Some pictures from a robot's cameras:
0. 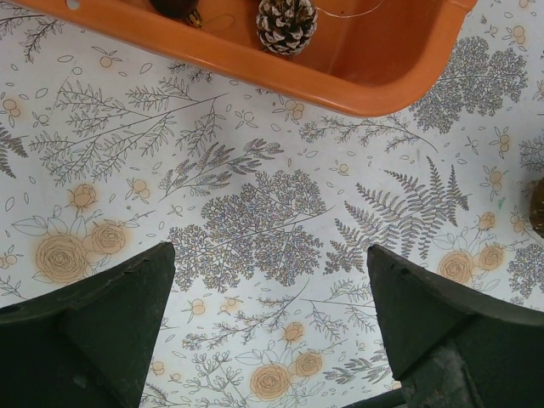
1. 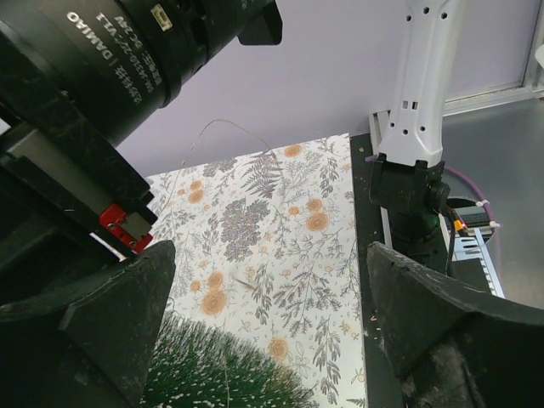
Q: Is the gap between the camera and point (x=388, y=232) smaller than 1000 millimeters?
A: yes
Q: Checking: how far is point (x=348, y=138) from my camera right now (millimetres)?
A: 697 millimeters
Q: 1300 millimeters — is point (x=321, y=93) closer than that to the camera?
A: yes
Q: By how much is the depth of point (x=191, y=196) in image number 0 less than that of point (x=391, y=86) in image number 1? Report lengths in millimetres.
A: 387 millimeters
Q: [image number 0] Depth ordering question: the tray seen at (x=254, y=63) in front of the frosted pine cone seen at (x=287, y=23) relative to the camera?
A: yes
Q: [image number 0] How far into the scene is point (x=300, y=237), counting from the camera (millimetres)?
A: 301 millimeters
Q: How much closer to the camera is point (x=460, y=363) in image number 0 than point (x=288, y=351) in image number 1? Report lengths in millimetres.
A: 373 millimeters
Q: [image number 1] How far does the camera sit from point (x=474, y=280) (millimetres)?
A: 421 millimeters
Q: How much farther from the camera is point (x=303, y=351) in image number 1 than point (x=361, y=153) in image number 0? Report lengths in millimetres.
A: 145 millimeters
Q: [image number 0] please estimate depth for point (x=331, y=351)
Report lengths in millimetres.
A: 327 millimeters
